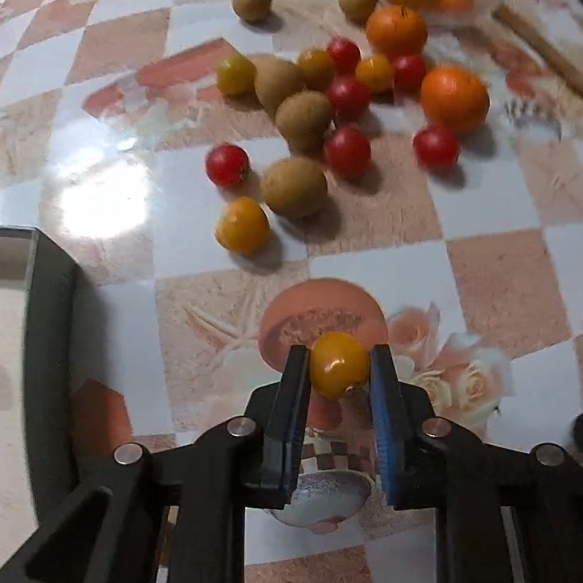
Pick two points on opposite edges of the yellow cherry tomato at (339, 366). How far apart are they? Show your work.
Actual size ≈ 2.3 cm
Edges: (339, 331), (339, 399)
Size in pixels = 399 - 331 = 68 px
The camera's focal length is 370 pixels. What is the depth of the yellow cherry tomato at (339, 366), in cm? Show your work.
Depth = focal length * actual size / size in pixels = 370 * 2.3 / 68 = 12.5 cm
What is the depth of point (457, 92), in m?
0.17
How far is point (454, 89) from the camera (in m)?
0.17
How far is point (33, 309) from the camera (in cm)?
9.9
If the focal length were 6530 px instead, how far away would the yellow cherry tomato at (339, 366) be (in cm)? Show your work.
Depth = focal length * actual size / size in pixels = 6530 * 2.3 / 68 = 220.9 cm
